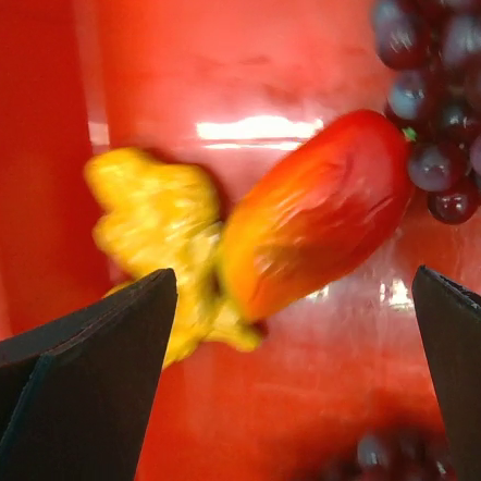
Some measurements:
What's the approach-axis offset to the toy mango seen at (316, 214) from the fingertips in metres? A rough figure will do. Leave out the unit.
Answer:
0.03
